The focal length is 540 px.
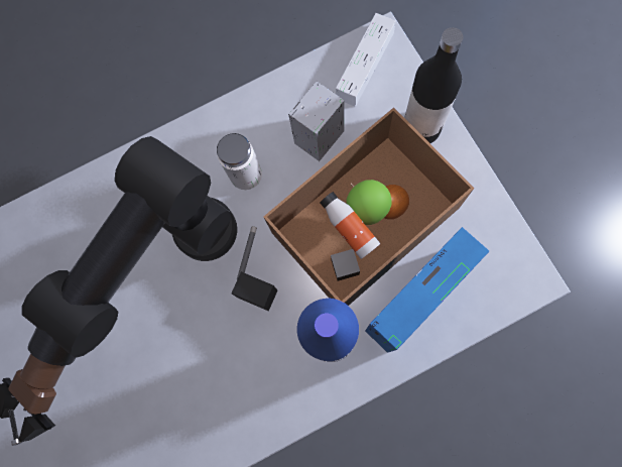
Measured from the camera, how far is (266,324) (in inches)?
39.37

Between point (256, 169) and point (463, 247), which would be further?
point (256, 169)

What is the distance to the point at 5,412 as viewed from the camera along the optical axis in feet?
2.76

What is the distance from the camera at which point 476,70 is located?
1874 millimetres

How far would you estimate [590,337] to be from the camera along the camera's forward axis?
164.2cm

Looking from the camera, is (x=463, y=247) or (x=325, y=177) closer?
(x=463, y=247)

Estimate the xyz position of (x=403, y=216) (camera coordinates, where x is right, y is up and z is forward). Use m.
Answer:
(0.177, 0.033, 1.032)

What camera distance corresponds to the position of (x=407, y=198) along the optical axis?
3.242ft

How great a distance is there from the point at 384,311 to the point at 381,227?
0.25 meters

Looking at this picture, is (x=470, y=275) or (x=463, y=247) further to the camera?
(x=470, y=275)

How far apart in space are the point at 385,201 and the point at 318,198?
0.17m

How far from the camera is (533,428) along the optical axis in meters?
1.59

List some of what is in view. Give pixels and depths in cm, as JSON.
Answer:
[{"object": "bottle", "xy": [436, 87], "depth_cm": 86.9}, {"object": "box", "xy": [426, 290], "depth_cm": 82.4}]

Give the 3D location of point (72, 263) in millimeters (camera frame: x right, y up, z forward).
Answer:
(-461, -58, 1048)

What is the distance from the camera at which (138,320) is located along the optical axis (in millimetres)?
1015

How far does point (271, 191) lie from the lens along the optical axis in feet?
3.48

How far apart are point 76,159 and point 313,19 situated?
963 mm

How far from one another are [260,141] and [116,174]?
0.38 m
